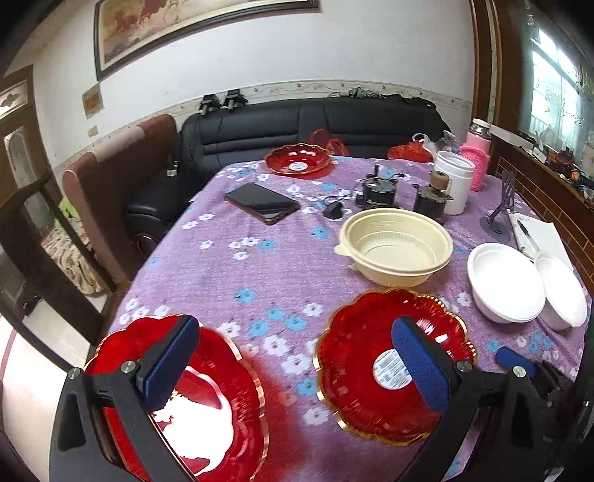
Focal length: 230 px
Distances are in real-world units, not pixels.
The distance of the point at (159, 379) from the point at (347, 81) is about 1.712 m.
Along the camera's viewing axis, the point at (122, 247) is 1.035 m out.
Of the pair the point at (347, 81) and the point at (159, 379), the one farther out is the point at (347, 81).
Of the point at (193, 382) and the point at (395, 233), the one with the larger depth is the point at (395, 233).
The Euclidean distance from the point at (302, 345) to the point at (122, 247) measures 1.302 m.
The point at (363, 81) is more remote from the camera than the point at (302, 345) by 0.989 m.
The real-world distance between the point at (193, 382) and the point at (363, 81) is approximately 1.740 m.
